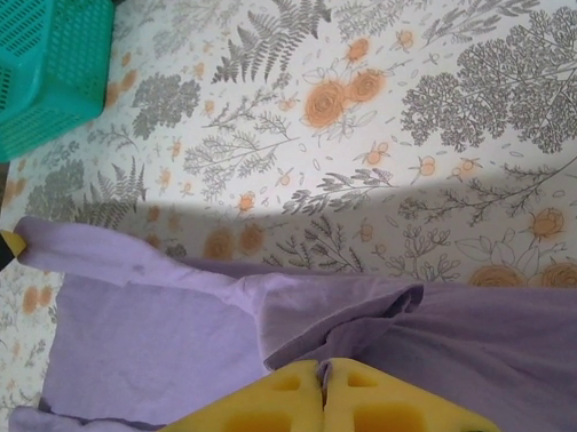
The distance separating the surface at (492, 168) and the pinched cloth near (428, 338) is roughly 4.9 inches.
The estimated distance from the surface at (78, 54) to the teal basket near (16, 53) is 12.3 inches.
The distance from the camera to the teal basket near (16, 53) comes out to 32.0 inches.
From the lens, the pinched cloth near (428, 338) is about 11.2 inches away.
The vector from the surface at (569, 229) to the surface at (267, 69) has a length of 12.5 inches.
